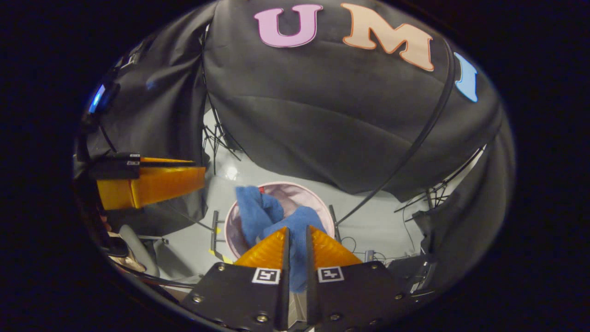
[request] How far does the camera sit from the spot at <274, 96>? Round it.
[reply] 58 cm
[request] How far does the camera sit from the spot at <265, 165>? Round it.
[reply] 110 cm
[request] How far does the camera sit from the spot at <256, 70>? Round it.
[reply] 49 cm
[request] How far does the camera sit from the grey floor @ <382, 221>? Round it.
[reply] 104 cm
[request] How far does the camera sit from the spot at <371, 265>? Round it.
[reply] 6 cm
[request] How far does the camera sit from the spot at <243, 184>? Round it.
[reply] 106 cm
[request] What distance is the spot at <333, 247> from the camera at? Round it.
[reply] 10 cm
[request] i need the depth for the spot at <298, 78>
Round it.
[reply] 48 cm
